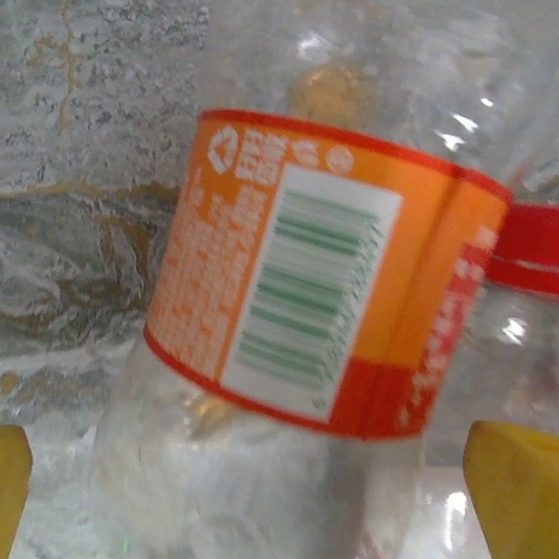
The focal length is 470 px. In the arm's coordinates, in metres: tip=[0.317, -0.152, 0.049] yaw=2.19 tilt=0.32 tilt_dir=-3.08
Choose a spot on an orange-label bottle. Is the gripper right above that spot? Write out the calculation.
Orange-label bottle: pixel (317, 272)
Going straight down, the gripper lands at: (221, 378)
Gap right in the picture: about 0.006 m
Gap up in the picture: about 0.038 m
Picture right, in the arm's axes = (cos(yaw), sin(yaw)) = (cos(2.19), sin(2.19)) = (-0.580, 0.814)
Picture up, in the arm's axes = (-sin(yaw), cos(yaw)) = (-0.814, -0.580)
Move = gap right * picture right + gap up * picture up = 0.006 * (-0.580, 0.814) + 0.038 * (-0.814, -0.580) = (-0.034, -0.017) m
New position = tip + move = (0.317, -0.152) + (-0.034, -0.017) = (0.283, -0.169) m
Length of the move = sqrt((-0.034)^2 + (-0.017)^2) = 0.038 m
Lined up (within 0.02 m)? 0.038 >= 0.02, so no
